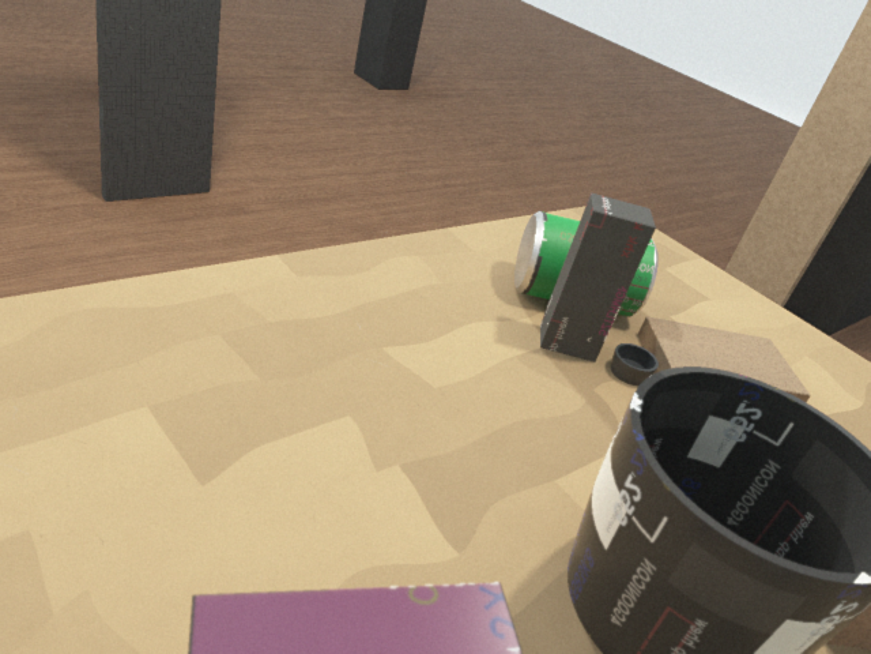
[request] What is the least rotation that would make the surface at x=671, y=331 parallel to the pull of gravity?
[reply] 90 deg.
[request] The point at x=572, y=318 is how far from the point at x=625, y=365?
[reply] 6 cm.
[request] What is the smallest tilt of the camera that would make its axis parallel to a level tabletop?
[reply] 33 deg.
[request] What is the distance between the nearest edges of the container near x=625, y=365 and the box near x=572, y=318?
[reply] 1 cm.
